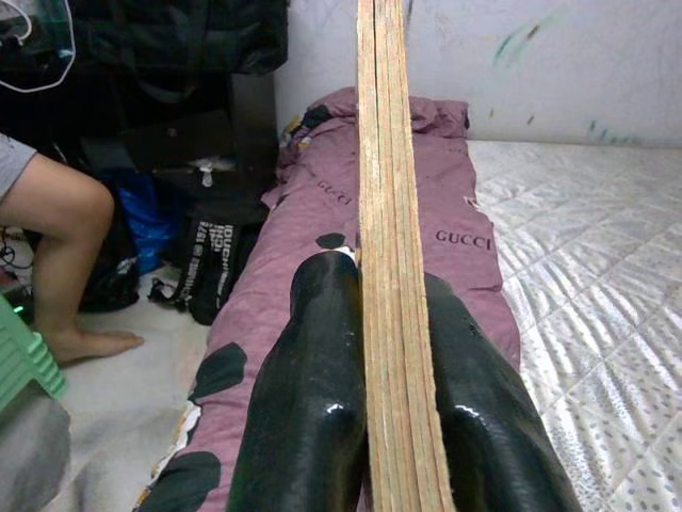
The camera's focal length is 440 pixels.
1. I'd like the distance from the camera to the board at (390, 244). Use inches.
2.8 in.
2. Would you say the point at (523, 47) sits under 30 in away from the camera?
No.
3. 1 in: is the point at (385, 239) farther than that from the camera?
Yes.
